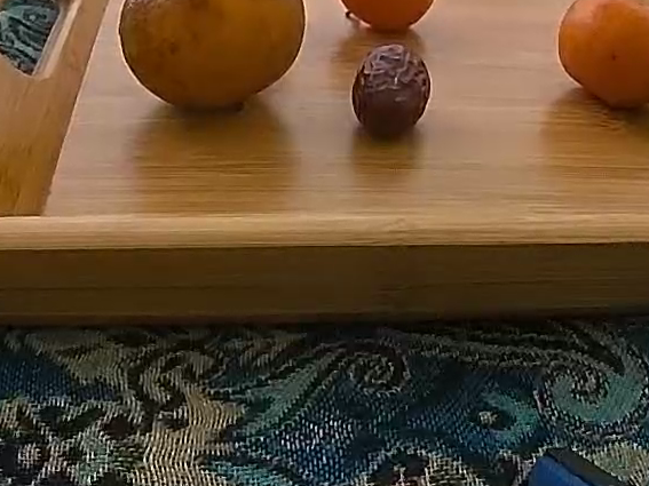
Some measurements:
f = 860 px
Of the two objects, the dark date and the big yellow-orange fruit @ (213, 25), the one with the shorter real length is the dark date.
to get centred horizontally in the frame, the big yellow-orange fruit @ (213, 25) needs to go right.
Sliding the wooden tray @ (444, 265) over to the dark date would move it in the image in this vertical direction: up.
